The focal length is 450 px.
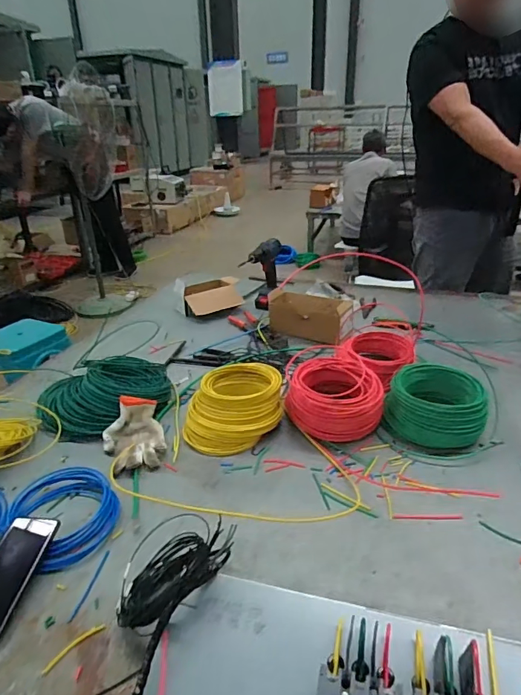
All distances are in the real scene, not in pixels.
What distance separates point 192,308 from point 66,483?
0.729 meters

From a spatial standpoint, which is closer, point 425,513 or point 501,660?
point 501,660

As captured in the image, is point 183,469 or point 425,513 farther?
point 183,469

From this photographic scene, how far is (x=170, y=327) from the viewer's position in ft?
4.333

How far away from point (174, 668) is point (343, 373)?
0.588 metres

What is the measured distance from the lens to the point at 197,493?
738 millimetres

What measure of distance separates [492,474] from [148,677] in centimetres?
59.9

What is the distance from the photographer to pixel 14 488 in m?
0.751

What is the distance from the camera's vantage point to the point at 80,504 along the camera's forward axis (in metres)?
0.733

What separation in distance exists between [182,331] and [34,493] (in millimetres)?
663

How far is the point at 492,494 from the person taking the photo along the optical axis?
72.5 centimetres

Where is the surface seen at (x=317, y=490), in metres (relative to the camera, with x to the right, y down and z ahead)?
(0.093, 0.236, 0.750)

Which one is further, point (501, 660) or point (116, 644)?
point (116, 644)

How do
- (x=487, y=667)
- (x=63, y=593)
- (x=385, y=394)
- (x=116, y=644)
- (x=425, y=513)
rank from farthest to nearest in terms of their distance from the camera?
(x=385, y=394), (x=425, y=513), (x=63, y=593), (x=116, y=644), (x=487, y=667)

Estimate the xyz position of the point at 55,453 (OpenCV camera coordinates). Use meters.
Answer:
(-0.380, 0.197, 0.840)

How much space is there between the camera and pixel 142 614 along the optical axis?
49.3 centimetres

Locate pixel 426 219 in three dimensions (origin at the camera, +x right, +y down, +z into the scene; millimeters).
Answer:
(569, -438, 1555)

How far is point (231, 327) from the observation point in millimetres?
1331

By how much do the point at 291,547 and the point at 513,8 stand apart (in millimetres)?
2107

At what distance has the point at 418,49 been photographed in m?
1.409

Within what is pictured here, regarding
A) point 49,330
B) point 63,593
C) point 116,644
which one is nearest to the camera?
point 116,644

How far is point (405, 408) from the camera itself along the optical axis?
2.764 feet

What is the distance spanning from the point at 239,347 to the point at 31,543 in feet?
2.242
